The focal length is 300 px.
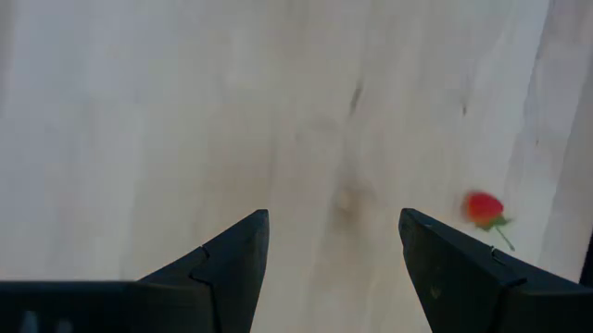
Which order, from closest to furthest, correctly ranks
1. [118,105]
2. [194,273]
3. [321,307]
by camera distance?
[194,273]
[118,105]
[321,307]

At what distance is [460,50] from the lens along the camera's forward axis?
23.1 centimetres

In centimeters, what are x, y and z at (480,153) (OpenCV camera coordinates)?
(14.5, -1.3, 23.9)

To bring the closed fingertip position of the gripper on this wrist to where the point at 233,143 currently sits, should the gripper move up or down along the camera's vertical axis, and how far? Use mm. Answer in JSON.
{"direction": "up", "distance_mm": 37}

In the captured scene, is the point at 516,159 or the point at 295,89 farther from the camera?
the point at 516,159

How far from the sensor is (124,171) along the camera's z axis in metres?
0.205

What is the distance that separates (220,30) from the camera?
0.207 m

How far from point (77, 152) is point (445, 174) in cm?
26.8

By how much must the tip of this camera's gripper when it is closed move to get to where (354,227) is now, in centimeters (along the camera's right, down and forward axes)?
(3.2, 2.5, 12.0)

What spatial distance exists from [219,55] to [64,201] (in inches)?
5.68

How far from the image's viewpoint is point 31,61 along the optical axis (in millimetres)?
193

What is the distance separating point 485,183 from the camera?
0.242 m

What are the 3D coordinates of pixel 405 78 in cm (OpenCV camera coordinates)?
(8.0, -7.0, 22.7)

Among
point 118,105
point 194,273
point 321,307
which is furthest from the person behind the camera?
point 321,307

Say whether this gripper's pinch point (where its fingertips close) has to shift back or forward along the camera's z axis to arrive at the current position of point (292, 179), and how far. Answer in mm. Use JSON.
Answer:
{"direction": "forward", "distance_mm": 111}

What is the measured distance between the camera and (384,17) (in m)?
0.221

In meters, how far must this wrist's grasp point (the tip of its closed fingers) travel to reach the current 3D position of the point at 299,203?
0.114

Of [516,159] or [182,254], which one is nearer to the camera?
[182,254]

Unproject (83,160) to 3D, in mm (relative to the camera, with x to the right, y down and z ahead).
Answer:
(-146, -6, 201)

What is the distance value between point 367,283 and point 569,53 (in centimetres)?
25.0

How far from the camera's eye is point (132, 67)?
20.1 cm

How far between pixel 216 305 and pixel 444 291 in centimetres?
5.8

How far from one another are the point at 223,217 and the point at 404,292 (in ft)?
0.507

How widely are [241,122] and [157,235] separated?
99mm

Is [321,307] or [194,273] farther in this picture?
[321,307]

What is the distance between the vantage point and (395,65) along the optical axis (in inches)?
8.85

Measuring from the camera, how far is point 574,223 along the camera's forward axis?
0.256 m
